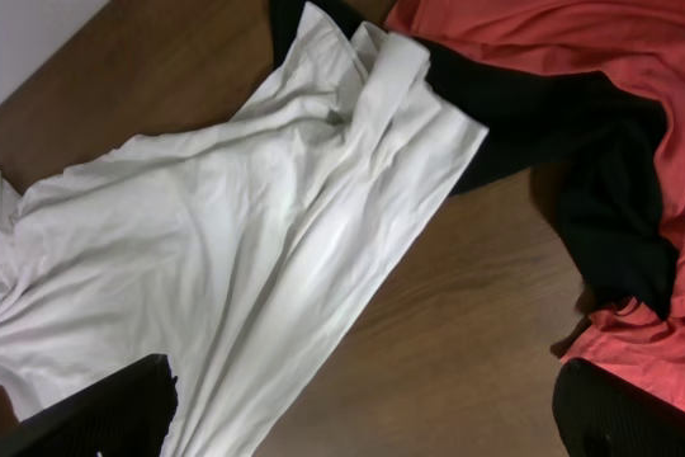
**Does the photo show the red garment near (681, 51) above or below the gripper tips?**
Above

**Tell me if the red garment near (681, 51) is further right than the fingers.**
Yep

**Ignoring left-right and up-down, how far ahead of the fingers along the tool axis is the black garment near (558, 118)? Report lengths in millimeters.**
239

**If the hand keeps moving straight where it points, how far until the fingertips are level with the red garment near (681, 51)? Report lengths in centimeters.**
22.9

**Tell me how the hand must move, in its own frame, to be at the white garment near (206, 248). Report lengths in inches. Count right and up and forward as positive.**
(-6.5, -4.9, 11.9)

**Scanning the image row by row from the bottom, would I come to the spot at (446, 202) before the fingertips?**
Nope

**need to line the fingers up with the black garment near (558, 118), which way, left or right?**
right

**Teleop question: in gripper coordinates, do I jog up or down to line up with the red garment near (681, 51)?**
up

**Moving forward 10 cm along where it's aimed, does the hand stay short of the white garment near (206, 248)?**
Yep

